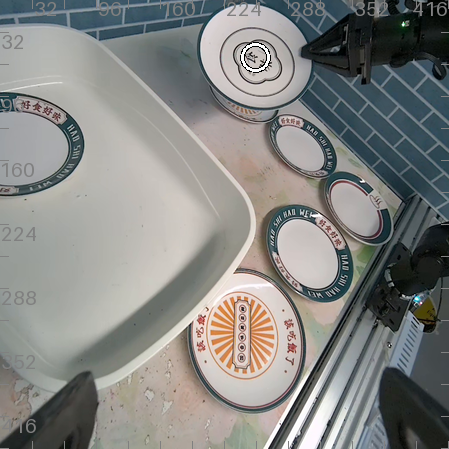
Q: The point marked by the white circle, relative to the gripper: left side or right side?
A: right
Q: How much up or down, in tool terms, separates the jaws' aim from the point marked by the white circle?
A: 8.8 cm up
